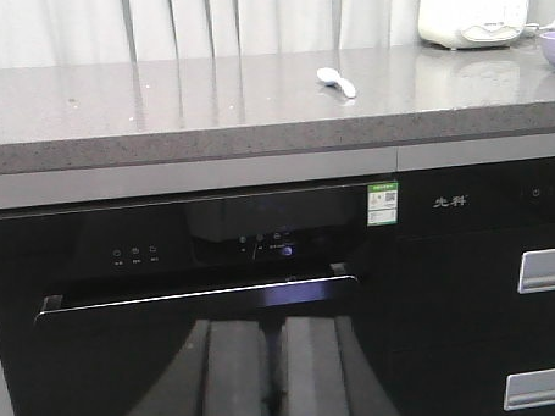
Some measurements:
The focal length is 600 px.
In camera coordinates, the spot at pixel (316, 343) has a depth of 10 centimeters.
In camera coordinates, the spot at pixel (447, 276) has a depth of 95 centimeters.
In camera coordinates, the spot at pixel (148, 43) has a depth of 135 centimeters.
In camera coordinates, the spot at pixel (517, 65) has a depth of 112 centimeters.
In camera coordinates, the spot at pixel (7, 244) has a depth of 80 centimeters.
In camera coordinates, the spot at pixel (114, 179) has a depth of 80 centimeters.
